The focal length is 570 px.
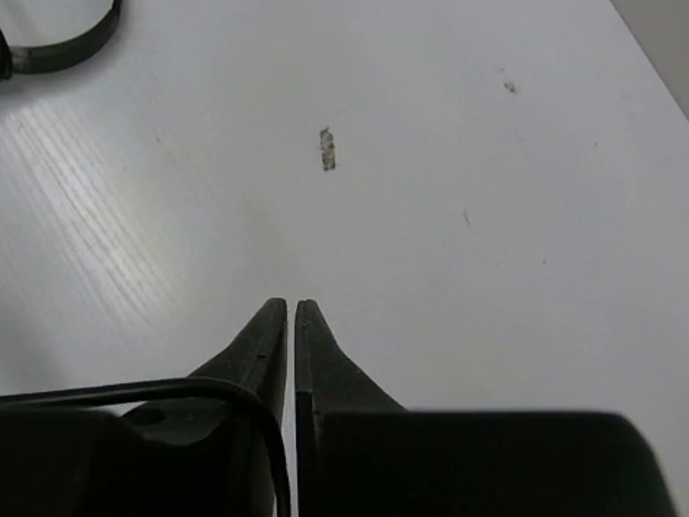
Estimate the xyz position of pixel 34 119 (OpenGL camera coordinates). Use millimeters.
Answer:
(-194, 86, -341)

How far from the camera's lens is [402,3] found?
43.7 cm

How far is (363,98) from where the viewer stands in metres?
0.415

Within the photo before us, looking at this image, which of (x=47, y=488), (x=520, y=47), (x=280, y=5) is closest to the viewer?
(x=47, y=488)

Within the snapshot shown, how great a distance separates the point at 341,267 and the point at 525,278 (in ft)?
0.474

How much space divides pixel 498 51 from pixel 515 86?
31 millimetres

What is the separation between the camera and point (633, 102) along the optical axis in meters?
0.493

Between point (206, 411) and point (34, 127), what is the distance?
33.2cm

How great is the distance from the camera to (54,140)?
34.3cm

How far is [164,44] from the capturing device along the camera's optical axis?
374 mm

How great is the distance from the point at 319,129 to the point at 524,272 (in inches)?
7.31

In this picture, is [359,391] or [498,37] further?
[498,37]

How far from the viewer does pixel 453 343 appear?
1.339 feet

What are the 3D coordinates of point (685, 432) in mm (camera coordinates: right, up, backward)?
(265, -135, -459)

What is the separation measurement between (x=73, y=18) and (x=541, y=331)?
1.292 ft

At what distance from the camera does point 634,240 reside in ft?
1.547

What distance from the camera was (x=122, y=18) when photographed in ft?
1.204

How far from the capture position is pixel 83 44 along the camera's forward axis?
33.7 centimetres

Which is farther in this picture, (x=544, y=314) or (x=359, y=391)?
(x=544, y=314)

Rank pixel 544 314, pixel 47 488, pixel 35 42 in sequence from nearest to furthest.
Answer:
pixel 47 488 → pixel 35 42 → pixel 544 314

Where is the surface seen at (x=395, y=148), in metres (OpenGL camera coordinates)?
(0.037, 0.080, -0.416)

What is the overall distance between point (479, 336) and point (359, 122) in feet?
0.577
